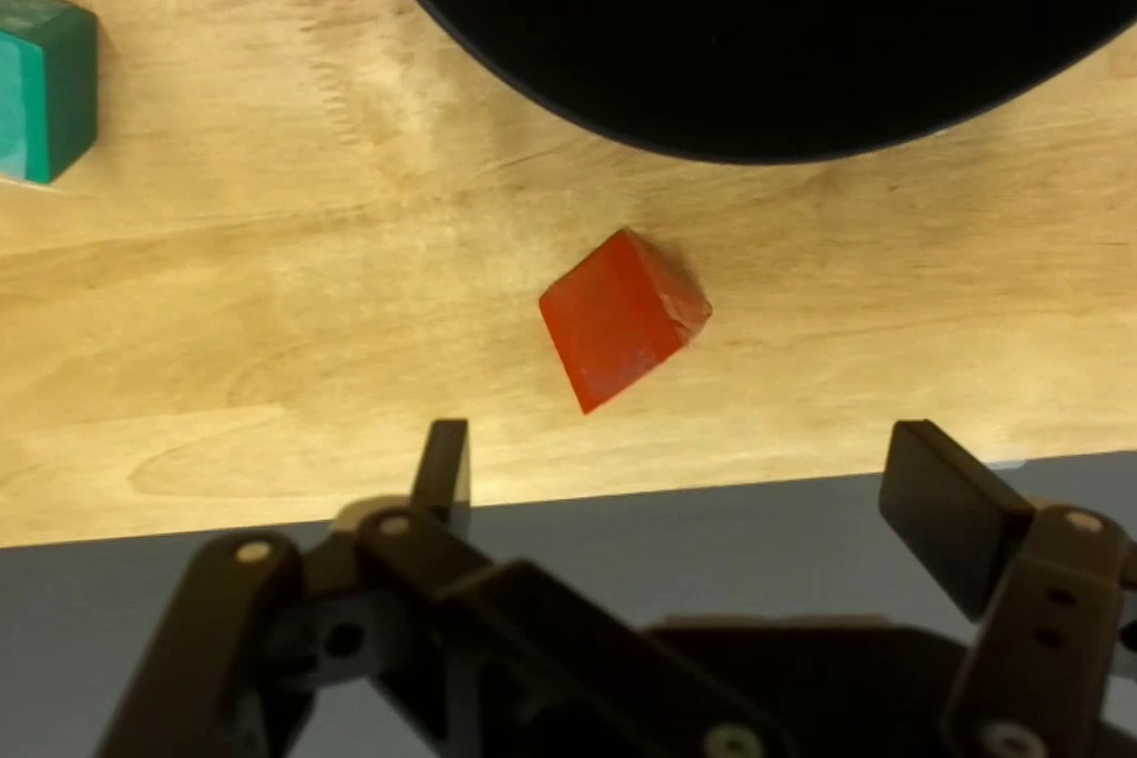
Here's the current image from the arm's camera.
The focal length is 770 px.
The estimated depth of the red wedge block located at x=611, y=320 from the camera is 237 mm.
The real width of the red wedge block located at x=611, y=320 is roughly 49 mm.
